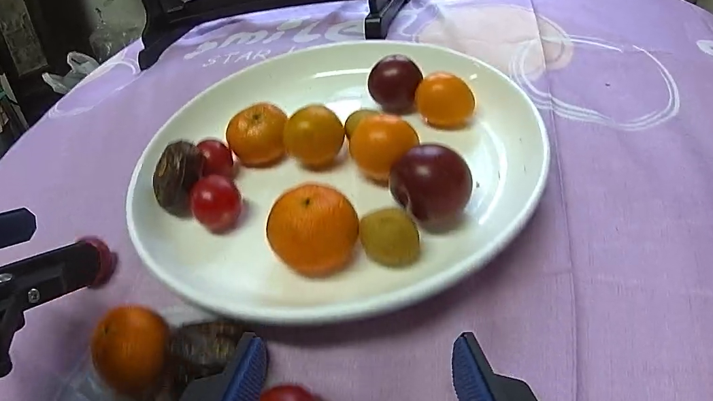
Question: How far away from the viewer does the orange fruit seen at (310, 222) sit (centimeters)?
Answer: about 18.6 centimeters

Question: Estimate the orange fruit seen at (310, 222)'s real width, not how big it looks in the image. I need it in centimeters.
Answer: about 4.3 centimeters

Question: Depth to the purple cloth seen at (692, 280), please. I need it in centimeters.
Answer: about 16.2 centimeters

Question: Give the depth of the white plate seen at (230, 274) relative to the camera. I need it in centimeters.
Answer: about 21.3 centimeters

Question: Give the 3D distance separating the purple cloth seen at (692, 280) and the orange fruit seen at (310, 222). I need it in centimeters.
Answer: about 19.3 centimeters

